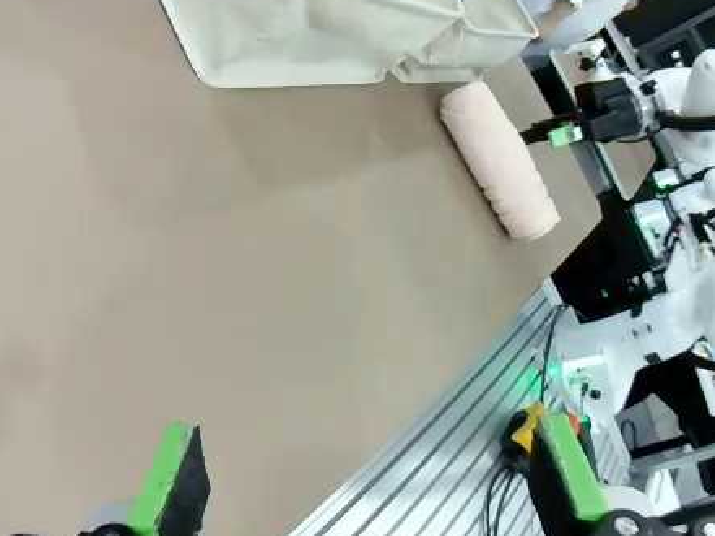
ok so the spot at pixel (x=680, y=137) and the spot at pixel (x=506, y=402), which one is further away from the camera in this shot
the spot at pixel (x=506, y=402)

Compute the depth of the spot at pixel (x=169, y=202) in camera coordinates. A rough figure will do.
39 centimeters

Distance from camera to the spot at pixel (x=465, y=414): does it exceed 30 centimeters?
yep

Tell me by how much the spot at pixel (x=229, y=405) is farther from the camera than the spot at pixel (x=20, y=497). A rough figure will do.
12 centimeters

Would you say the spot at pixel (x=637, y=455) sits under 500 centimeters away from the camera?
yep

